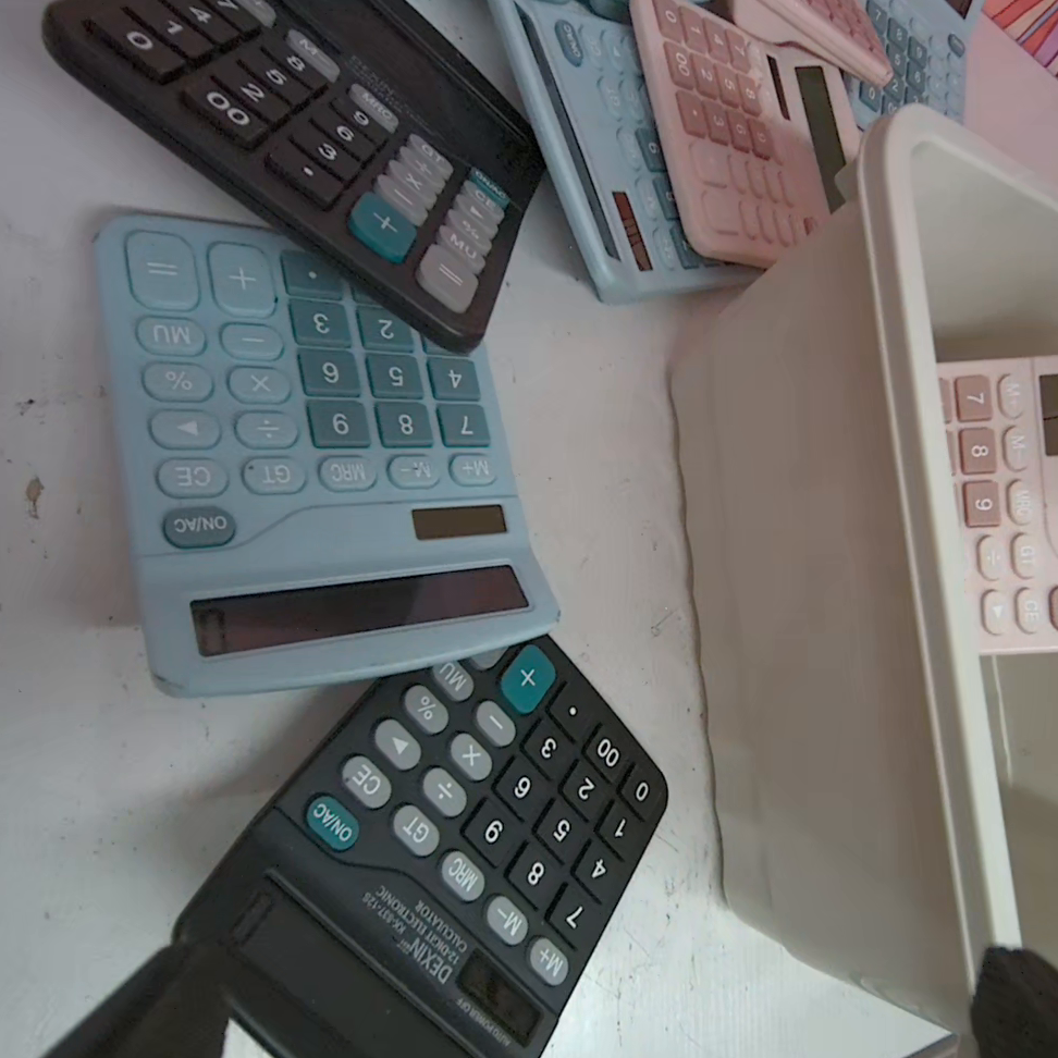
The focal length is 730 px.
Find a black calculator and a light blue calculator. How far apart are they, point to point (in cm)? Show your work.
Black calculator: pixel (259, 52), depth ≈ 21.2 cm
Light blue calculator: pixel (324, 515), depth ≈ 22.7 cm
Offset in the image plane ≈ 12.6 cm
Depth offset = 22.7 - 21.2 = 1.5 cm
Straight-line distance = sqrt(offset in the image plane^2 + depth offset^2) = sqrt(12.6^2 + 1.5^2) = 12.7 cm
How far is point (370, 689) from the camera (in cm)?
23.5
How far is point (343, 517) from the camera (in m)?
0.230
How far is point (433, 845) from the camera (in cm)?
23.1
